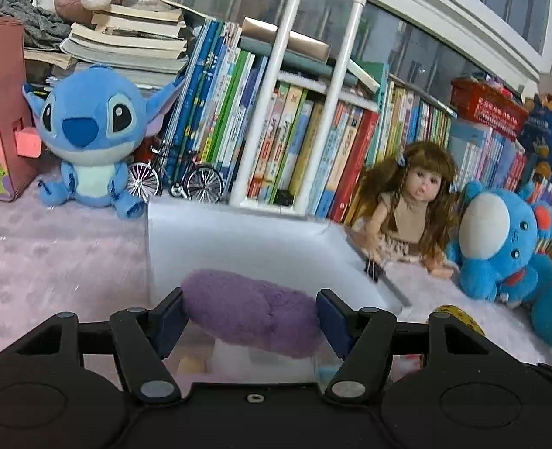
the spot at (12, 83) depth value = 295 millimeters.
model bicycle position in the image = (183, 181)
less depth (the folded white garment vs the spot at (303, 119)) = Not found.
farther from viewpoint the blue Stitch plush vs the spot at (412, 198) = The spot at (412, 198).
